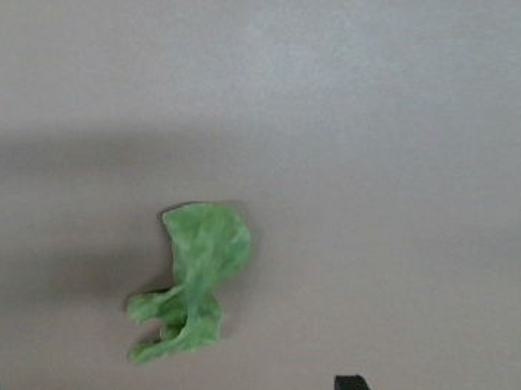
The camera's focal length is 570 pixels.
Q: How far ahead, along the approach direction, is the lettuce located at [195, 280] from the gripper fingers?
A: About 226 millimeters, forward only.
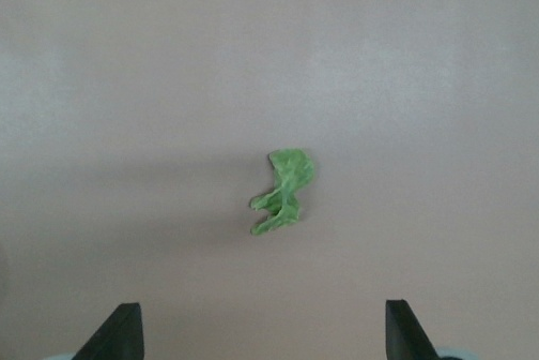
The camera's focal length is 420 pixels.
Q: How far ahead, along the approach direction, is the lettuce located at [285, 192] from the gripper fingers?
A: About 399 millimeters, forward only.
